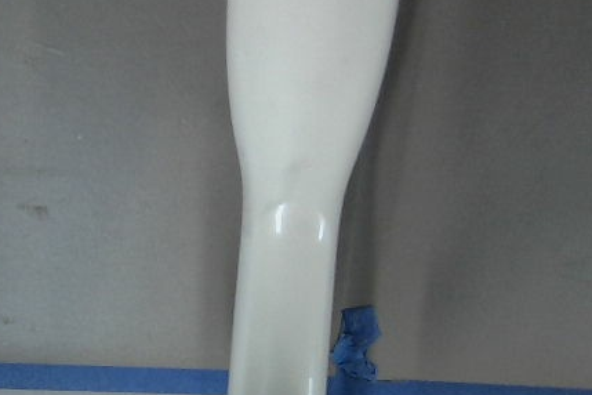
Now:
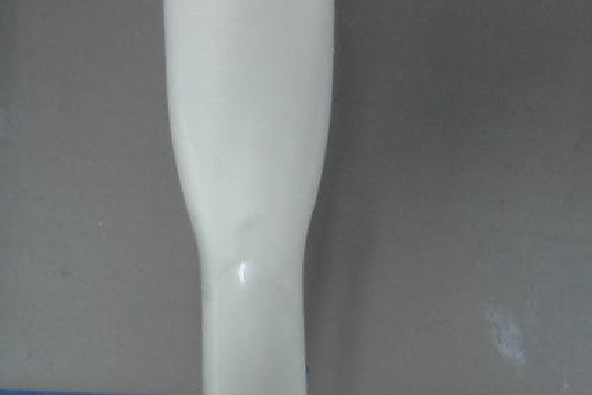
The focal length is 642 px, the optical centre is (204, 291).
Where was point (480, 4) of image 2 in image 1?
out of view
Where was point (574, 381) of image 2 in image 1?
out of view
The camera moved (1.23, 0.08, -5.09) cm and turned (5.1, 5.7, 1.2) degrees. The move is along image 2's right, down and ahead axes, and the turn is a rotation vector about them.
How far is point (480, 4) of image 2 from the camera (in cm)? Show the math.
In image 1: out of view, so can't triangulate
Estimated depth ≈ 25.6 cm
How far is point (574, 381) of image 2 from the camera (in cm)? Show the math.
In image 1: out of view, so can't triangulate
Estimated depth ≈ 29.5 cm
